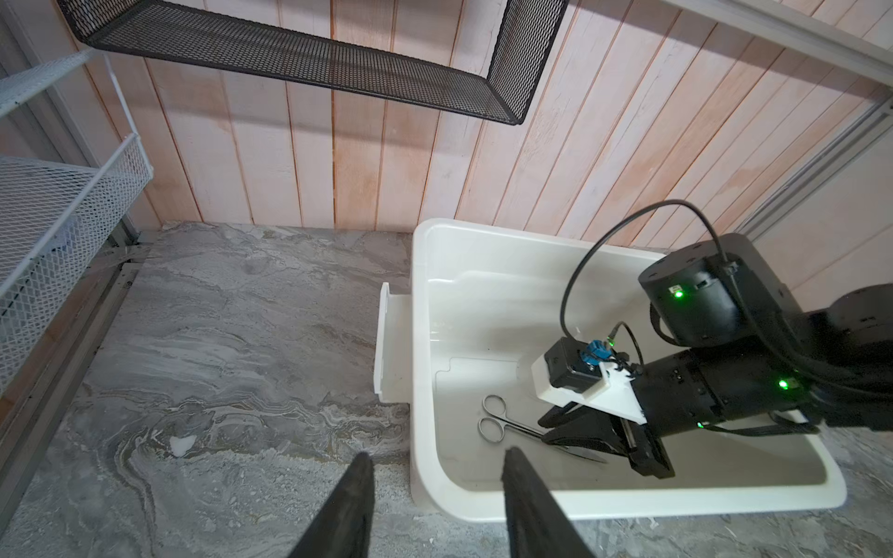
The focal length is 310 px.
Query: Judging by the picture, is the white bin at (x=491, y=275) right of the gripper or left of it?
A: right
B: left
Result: A
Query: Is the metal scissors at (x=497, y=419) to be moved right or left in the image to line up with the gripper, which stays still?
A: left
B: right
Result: A
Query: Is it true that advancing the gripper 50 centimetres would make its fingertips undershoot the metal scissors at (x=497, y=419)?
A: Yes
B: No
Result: B
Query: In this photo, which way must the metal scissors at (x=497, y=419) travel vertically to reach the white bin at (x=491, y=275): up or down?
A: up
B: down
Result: A
